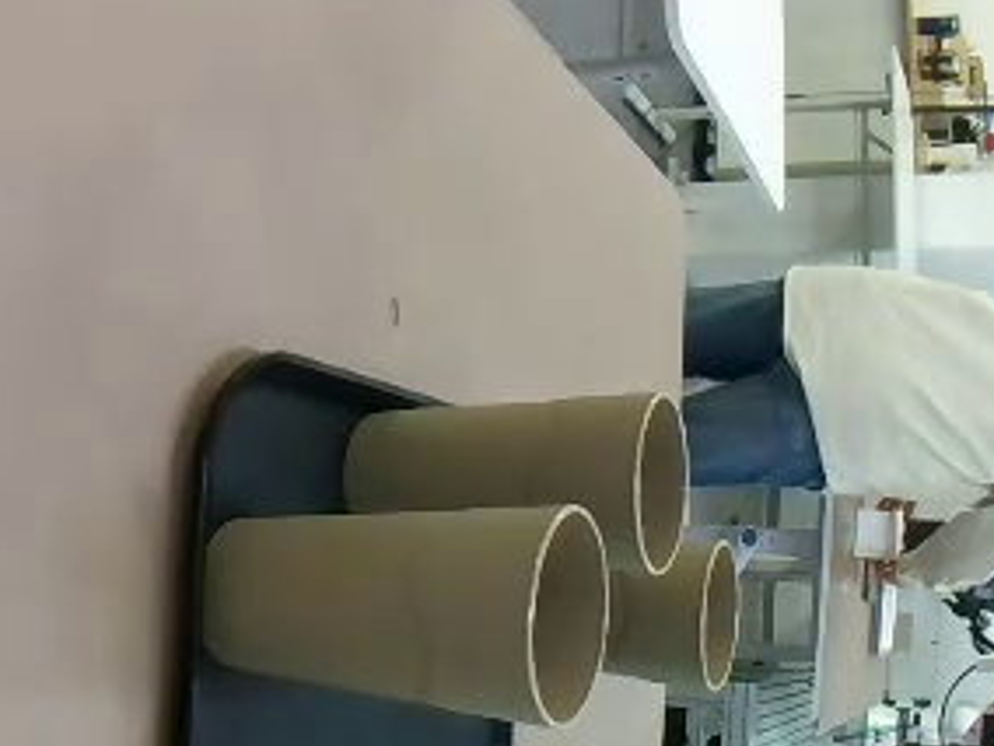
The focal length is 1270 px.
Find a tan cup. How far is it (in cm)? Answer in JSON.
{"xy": [470, 611], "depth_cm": 45.8}
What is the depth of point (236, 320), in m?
0.544
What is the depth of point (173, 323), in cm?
50.5
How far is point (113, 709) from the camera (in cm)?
48.6
